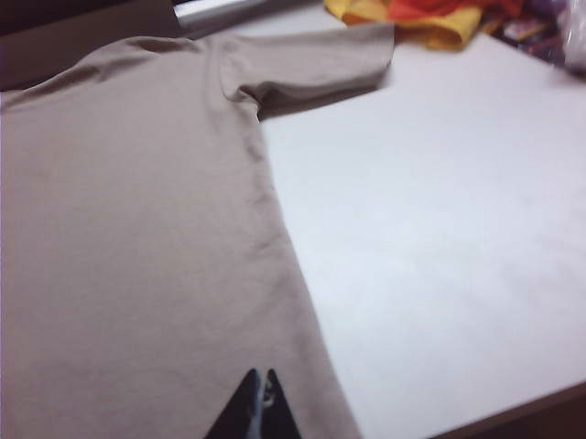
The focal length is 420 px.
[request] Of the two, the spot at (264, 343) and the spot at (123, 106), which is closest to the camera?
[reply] the spot at (264, 343)
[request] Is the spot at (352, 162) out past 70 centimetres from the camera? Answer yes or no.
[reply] no
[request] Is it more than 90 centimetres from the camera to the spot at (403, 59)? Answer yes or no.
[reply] no
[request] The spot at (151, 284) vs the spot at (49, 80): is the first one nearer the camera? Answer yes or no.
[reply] yes
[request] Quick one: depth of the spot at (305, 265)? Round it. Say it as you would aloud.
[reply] thirty-one centimetres
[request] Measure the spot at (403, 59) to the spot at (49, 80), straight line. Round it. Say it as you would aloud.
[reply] forty-six centimetres
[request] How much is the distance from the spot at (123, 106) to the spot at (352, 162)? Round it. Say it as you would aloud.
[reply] thirty-one centimetres
